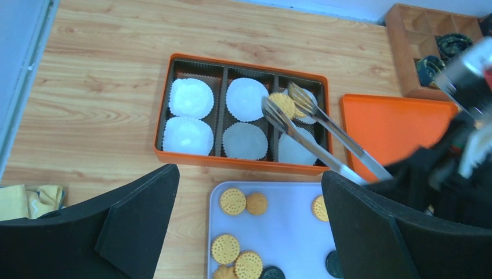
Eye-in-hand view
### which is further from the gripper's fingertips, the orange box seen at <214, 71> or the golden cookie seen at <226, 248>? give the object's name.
orange box

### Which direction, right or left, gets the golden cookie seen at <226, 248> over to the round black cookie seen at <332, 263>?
right

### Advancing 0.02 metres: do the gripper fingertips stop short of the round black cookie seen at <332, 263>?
yes

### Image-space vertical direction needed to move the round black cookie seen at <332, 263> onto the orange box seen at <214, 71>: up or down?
up

